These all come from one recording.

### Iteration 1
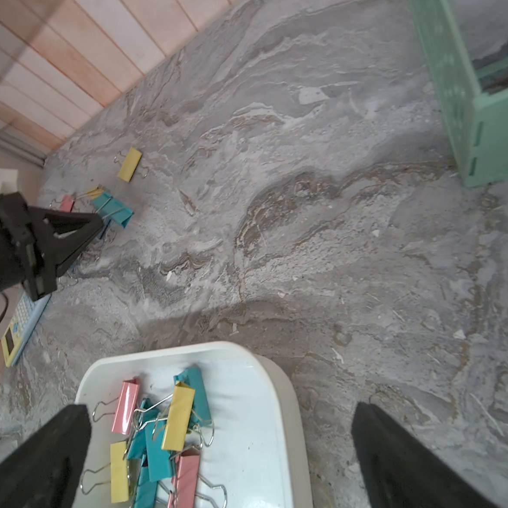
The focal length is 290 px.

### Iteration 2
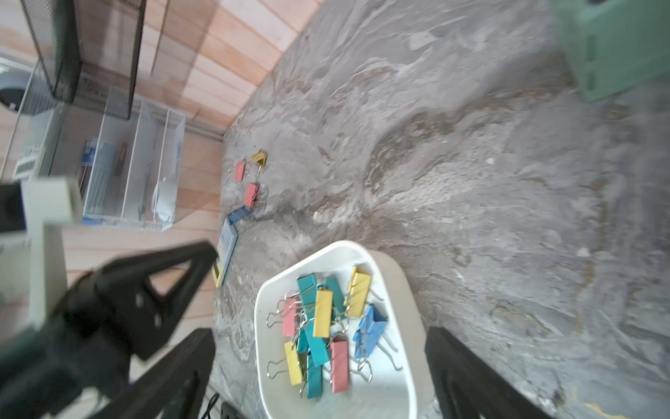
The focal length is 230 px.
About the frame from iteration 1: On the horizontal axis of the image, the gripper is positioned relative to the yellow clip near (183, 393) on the right.
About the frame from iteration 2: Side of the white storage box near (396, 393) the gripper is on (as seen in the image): left
